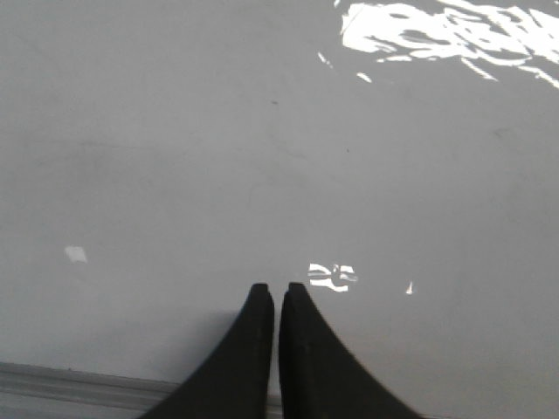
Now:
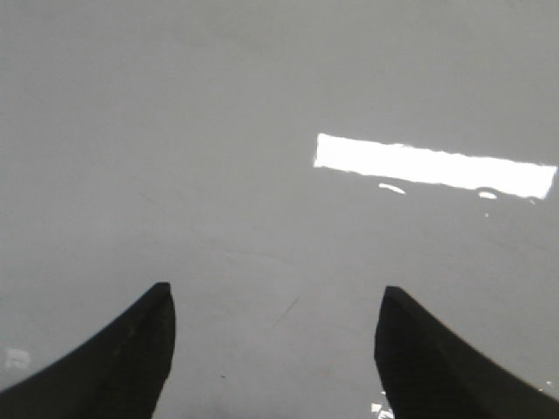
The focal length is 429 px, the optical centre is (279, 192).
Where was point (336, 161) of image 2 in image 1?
out of view
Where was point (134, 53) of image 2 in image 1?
out of view
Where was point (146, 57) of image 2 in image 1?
out of view
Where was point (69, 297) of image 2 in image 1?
[71, 21]
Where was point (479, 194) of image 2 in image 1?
out of view
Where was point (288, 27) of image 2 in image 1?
out of view
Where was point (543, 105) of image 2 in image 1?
out of view
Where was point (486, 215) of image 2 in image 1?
out of view
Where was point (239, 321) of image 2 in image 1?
[288, 40]
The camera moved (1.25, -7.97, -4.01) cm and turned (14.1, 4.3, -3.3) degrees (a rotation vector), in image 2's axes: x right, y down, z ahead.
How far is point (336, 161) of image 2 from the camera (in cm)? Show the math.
Match in image 1: out of view, so can't triangulate
Depth ≈ 24.0 cm
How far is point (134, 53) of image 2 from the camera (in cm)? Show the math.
Match in image 1: out of view, so can't triangulate
Depth ≈ 25.8 cm
